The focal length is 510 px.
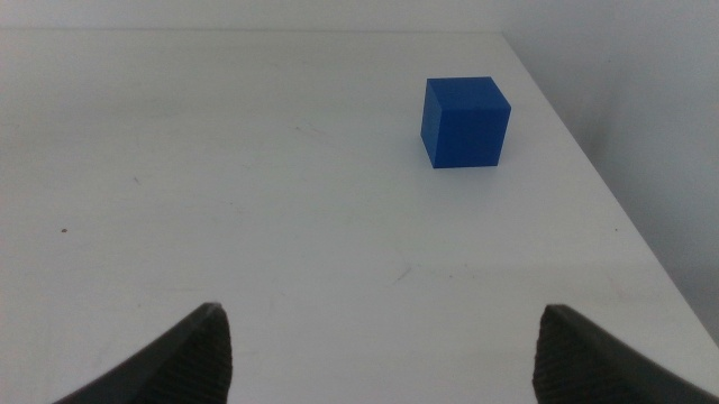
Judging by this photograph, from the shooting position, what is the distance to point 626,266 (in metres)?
0.309

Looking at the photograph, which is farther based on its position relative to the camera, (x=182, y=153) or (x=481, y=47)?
(x=481, y=47)

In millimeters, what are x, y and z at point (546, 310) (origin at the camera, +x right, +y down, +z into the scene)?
(43, 24, 113)

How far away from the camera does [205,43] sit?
22.42 inches

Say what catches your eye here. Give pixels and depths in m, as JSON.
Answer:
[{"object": "blue cube", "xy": [466, 121], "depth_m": 0.359}]

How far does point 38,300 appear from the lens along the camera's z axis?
0.918 ft

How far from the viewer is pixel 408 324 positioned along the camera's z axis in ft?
0.893

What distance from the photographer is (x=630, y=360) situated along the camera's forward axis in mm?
89

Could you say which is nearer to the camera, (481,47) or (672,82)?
(672,82)

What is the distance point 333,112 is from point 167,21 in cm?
27.5

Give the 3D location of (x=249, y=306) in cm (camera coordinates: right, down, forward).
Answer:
(-5.6, 5.6, 27.9)

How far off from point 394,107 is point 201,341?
0.388 meters

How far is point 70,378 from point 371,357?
145mm

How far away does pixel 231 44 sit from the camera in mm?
568

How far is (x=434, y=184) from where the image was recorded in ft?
1.221

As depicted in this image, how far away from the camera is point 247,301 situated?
0.928 feet

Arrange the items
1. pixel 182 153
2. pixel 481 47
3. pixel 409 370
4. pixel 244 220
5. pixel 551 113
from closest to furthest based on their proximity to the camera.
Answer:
pixel 409 370 → pixel 244 220 → pixel 182 153 → pixel 551 113 → pixel 481 47
